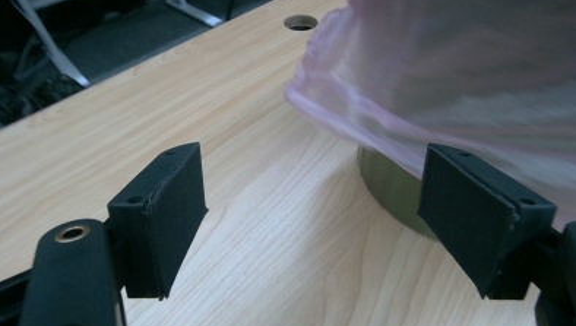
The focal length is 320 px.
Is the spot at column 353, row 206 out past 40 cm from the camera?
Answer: no
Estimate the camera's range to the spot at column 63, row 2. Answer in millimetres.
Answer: 1622 mm
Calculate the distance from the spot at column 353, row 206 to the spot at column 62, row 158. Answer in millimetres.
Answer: 270 mm
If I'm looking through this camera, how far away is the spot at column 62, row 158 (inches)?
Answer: 11.6 in
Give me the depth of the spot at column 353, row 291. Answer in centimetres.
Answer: 21.2 cm
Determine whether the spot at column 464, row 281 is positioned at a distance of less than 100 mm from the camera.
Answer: no
